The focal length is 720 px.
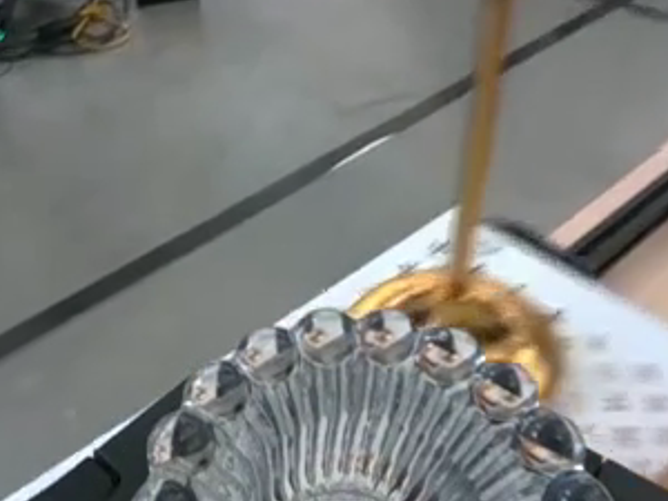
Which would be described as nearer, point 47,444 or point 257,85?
point 47,444

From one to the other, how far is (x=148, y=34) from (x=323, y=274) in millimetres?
1529

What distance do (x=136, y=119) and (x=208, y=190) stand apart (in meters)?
0.48

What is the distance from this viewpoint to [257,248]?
178.7cm

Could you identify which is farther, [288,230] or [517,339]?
[288,230]

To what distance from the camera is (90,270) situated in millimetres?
1730

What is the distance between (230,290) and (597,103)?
4.286 ft

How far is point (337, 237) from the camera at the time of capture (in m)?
1.81

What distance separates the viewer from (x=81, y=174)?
80.61 inches

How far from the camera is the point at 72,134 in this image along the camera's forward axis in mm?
2210

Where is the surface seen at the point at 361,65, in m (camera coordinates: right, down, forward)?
(0.086, -0.626, 2.488)

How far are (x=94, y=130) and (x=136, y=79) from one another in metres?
0.34

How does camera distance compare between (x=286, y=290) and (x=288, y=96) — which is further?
(x=288, y=96)

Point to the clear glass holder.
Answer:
(361, 482)

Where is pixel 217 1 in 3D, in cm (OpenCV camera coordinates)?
(-48.6, -102.2, 294.8)

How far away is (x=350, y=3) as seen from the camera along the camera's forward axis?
287.1 cm

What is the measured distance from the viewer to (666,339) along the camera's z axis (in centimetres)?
23.4

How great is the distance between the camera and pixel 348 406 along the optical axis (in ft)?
0.28
